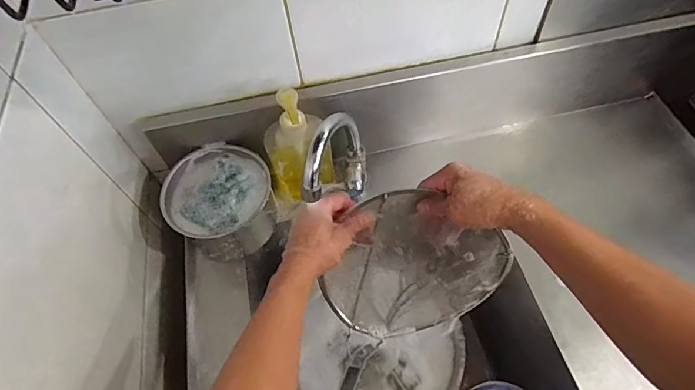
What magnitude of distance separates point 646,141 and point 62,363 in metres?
0.941

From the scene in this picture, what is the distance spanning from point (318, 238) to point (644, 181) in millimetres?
621

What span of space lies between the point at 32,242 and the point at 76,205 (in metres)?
0.090

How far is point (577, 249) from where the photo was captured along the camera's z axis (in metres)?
0.391

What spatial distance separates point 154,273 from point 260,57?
0.368 m

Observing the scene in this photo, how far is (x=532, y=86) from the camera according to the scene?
783 millimetres

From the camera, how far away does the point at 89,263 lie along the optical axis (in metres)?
0.500

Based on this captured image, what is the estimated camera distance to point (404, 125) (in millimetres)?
781

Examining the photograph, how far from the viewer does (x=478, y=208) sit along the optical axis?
1.459ft

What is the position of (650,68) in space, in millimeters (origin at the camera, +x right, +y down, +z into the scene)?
(573, -240, 797)

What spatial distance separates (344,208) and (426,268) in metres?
0.148

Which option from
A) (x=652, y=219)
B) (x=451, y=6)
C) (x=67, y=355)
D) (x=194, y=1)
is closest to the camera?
(x=67, y=355)

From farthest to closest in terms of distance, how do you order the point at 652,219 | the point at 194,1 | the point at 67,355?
the point at 652,219, the point at 194,1, the point at 67,355

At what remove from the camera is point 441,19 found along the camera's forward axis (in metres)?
0.606

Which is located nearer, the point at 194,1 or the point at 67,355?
the point at 67,355

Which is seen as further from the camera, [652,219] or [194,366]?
[652,219]

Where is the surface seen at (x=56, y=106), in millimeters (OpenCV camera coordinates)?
(-335, -103, 490)

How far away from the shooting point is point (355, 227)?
1.726 ft

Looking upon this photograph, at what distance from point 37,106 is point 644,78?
3.185ft

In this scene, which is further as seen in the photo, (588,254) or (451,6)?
(451,6)

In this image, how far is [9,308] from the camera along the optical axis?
36.7 cm

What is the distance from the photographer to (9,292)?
1.212 ft

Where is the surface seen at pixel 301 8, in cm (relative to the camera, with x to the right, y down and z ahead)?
(-5.8, -23.3, 52.7)
